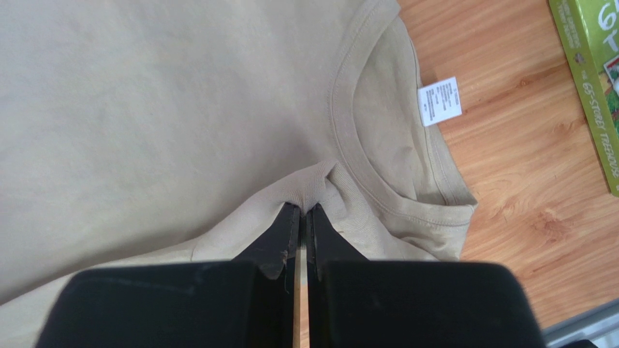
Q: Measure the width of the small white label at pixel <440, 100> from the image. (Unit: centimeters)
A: 3.5 centimeters
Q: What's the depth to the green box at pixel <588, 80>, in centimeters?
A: 25.6 centimeters
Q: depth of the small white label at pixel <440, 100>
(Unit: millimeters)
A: 253 millimeters
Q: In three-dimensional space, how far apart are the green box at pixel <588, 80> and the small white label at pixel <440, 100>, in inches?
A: 4.9 inches
